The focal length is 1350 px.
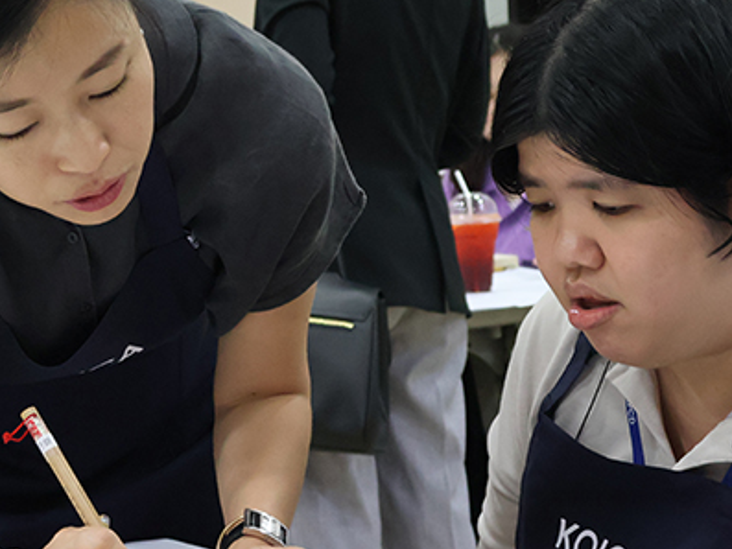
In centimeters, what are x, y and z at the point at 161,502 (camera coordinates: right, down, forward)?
(-23, 25, 148)

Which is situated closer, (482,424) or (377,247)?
(377,247)

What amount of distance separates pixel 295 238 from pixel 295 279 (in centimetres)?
5

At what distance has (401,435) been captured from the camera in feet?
8.50

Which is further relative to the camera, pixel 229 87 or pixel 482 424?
pixel 482 424

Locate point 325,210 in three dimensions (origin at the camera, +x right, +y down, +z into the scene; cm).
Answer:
(-4, -7, 141)

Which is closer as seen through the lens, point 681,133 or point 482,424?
point 681,133

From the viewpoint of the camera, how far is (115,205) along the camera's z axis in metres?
1.16

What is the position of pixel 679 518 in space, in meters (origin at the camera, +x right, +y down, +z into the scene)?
(0.26, 0.21, 1.15)

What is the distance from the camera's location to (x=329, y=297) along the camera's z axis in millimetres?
2173

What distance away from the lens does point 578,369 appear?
132cm

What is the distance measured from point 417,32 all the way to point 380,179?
0.27 metres

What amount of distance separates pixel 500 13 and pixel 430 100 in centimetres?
238

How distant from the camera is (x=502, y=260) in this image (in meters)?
3.65

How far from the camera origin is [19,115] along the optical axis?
1.06 metres

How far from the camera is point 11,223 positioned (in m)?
1.28

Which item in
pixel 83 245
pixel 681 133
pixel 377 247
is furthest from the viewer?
pixel 377 247

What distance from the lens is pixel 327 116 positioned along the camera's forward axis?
55.2 inches

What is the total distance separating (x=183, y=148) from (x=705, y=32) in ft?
1.67

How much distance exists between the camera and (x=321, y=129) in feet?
4.51

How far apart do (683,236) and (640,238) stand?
1.3 inches

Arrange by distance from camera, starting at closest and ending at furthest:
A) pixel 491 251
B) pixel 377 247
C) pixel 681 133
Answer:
pixel 681 133, pixel 377 247, pixel 491 251

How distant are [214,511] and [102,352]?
281mm
